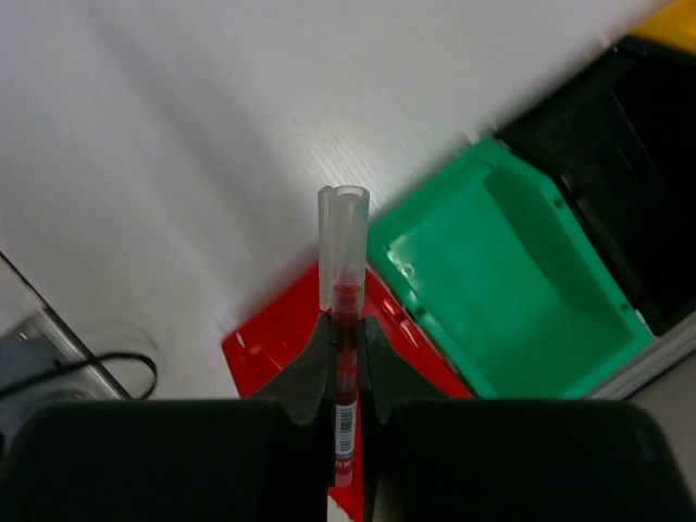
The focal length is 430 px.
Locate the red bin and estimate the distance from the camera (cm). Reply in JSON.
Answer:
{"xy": [271, 338], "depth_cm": 30.6}

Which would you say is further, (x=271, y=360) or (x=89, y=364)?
(x=89, y=364)

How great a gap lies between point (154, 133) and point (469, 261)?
0.263m

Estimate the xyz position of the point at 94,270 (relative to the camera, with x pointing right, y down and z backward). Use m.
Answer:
(-0.200, 0.003, -0.325)

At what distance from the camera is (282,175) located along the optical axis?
32.7 cm

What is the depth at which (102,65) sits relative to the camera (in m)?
0.302

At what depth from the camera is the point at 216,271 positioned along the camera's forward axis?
1.097ft

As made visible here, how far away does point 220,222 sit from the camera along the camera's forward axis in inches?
12.93

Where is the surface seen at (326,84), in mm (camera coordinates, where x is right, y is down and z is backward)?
(-22, -136, -319)

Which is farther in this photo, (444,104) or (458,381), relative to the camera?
(444,104)

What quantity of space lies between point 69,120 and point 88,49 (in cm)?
5.1

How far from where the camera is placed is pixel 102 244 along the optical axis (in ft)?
1.057

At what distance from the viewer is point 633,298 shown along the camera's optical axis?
0.291 m

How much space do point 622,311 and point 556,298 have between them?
0.075 metres

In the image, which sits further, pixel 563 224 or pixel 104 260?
pixel 104 260

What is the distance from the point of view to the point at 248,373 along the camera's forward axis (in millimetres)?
297

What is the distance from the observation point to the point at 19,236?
315mm

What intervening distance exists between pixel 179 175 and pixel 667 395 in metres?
0.487
